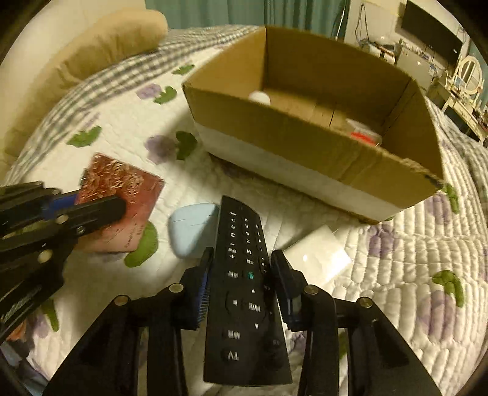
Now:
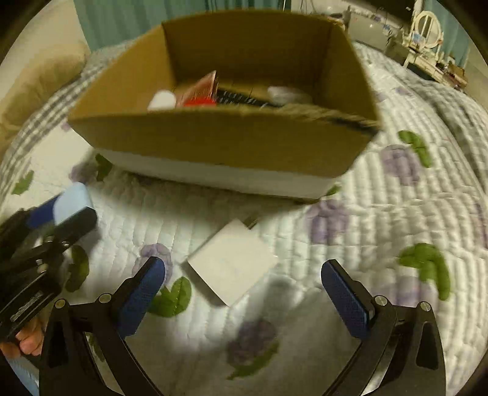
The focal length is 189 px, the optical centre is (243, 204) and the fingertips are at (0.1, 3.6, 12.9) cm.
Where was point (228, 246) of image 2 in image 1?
[318, 246]
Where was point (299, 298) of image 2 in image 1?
[357, 297]
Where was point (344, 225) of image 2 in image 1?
[394, 245]
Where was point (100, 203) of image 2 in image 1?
[182, 183]
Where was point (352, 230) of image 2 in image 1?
[400, 250]
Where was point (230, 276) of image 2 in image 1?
[316, 270]
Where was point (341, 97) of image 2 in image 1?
[411, 148]
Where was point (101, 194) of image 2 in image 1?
[184, 174]
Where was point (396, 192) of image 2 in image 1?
[432, 228]
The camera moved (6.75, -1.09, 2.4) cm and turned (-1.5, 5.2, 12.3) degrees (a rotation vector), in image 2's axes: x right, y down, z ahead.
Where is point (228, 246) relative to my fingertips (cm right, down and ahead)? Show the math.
Same point in image 1: (318, 246)
Lens distortion: too large to triangulate
Depth by eye ≈ 13.3 cm
Right of the camera = (x − centre x) × depth / focal length = (228 − 243) × 13.3 / 189 = -1.1 cm
Down from the camera = (y − centre y) × depth / focal length = (246 − 204) × 13.3 / 189 = 3.0 cm
From the fingertips = (right, down, depth) − fingertips = (-1.1, 3.0, 13.3) − (0.1, 3.6, 12.9) = (-1.2, -0.6, 0.4) cm
Would closing now pinch that exact spot? maybe
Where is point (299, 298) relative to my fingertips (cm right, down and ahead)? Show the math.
Same point in image 1: (357, 297)
Lens distortion: too large to triangulate
Depth by eye ≈ 12.6 cm
Right of the camera ≈ 4.2 cm
Down from the camera ≈ 7.2 cm
From the fingertips = (right, down, depth) − fingertips = (4.2, 7.2, 12.6) − (0.1, 3.6, 12.9) = (4.1, 3.6, -0.3) cm
Would closing now pinch that exact spot? no
